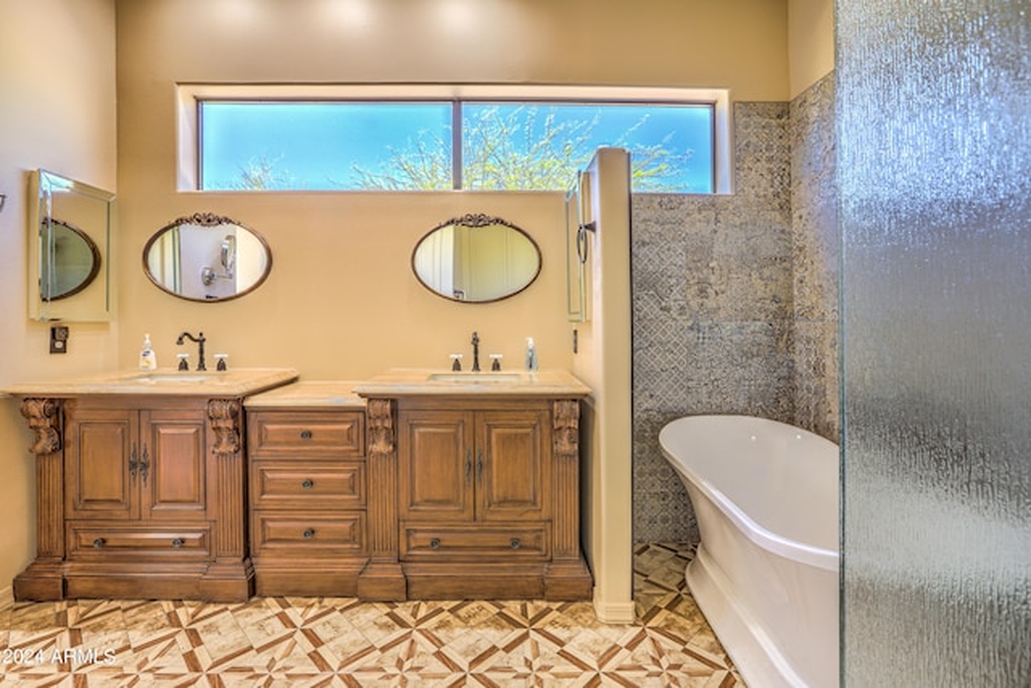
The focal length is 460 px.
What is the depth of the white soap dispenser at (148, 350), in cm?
256.6
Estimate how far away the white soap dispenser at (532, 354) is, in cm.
264.3
